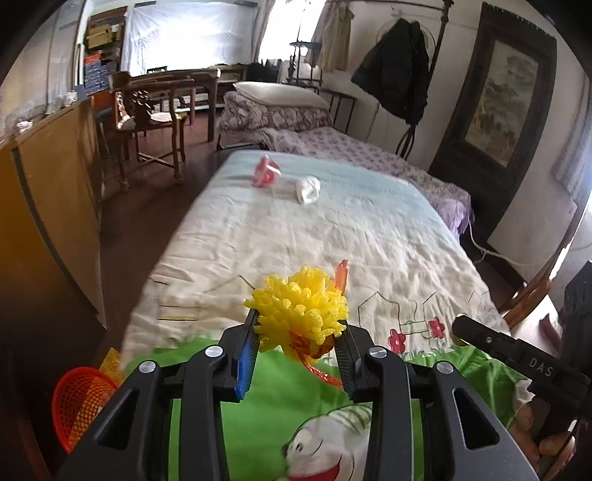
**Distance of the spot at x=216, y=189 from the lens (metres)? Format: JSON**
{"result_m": 0.350}

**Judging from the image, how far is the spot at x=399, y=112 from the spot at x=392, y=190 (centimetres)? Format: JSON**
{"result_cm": 109.7}

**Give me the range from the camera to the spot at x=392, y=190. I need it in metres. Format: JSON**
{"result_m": 0.464}

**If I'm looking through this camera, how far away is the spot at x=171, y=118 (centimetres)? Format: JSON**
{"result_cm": 102.7}

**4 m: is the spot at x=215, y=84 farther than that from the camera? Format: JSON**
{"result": false}

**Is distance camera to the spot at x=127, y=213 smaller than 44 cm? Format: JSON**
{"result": false}

